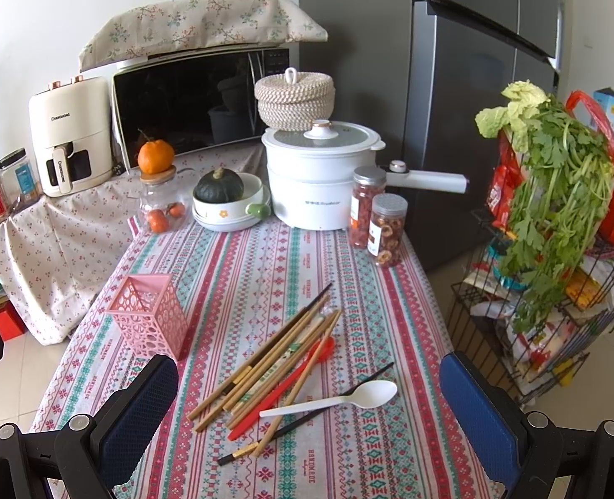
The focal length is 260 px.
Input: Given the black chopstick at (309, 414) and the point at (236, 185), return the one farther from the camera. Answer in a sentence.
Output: Between the black chopstick at (309, 414) and the point at (236, 185), the object deeper in the scene is the point at (236, 185).
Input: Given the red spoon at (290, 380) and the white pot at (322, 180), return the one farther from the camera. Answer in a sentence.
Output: Between the red spoon at (290, 380) and the white pot at (322, 180), the object deeper in the scene is the white pot.
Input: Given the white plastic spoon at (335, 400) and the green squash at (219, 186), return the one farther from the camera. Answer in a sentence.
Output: Between the white plastic spoon at (335, 400) and the green squash at (219, 186), the object deeper in the scene is the green squash.
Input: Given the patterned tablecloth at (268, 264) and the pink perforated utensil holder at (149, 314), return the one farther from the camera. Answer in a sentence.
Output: Between the patterned tablecloth at (268, 264) and the pink perforated utensil holder at (149, 314), the object deeper in the scene is the patterned tablecloth.
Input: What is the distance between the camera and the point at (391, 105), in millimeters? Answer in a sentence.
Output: The point at (391, 105) lies at roughly 718 millimeters from the camera.
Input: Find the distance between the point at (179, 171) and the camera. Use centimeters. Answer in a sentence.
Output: The distance from the camera to the point at (179, 171) is 64.2 centimeters.
